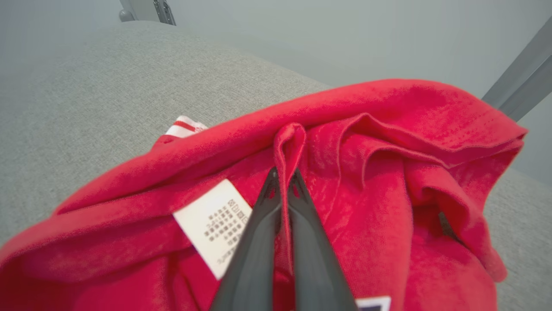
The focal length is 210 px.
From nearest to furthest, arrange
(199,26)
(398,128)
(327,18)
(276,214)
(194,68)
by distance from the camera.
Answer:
1. (276,214)
2. (398,128)
3. (194,68)
4. (327,18)
5. (199,26)

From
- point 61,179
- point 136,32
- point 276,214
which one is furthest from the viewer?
point 136,32

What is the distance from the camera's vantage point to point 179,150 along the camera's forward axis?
0.276 ft

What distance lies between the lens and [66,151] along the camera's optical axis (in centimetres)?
16.3

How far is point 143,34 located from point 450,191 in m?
0.396

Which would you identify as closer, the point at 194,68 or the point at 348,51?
the point at 194,68

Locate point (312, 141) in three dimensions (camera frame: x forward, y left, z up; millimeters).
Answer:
(101, -18, 6)

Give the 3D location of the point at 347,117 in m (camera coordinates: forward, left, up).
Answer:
(0.102, -0.035, 0.018)

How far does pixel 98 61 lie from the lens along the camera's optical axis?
253 millimetres

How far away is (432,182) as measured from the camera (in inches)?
3.65

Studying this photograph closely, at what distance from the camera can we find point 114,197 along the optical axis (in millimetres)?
82

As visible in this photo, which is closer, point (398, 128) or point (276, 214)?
point (276, 214)

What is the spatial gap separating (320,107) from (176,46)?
269 mm

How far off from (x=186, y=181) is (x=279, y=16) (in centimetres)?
53.5

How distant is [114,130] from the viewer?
17.6 cm

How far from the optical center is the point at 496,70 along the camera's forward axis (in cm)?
32.4

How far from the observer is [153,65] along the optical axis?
0.796ft

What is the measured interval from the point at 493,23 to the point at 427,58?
0.315 feet

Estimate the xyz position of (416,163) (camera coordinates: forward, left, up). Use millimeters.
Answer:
(101, -68, -5)

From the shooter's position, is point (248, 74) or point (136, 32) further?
point (136, 32)

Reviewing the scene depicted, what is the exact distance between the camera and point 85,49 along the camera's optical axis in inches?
10.95

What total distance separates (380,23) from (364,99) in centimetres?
38.9

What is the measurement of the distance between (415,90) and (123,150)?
7.86 inches
